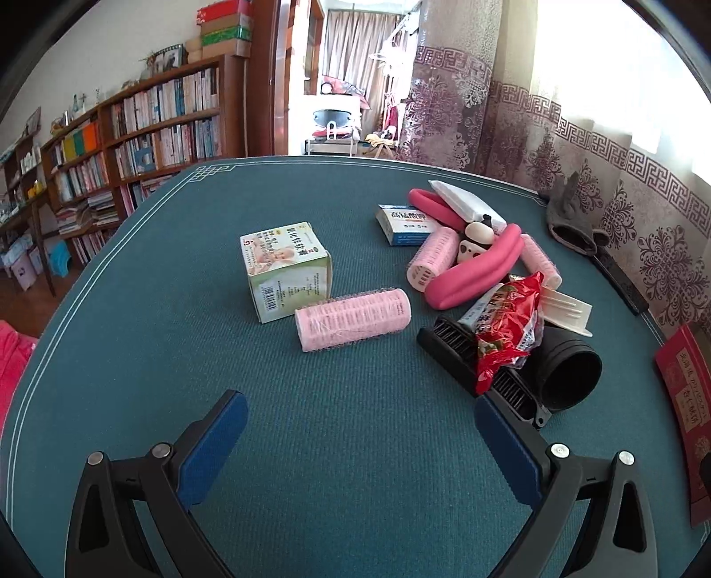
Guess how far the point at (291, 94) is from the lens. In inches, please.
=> That's 70.0 in.
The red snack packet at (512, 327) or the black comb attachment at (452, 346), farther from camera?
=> The more distant is the black comb attachment.
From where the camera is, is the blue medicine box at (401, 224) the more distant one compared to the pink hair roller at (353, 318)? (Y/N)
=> Y
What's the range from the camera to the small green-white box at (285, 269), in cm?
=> About 15.6 cm.
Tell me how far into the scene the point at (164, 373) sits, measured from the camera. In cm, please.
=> Depth: 14.3 cm.
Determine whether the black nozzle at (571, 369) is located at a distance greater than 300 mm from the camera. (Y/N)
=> N
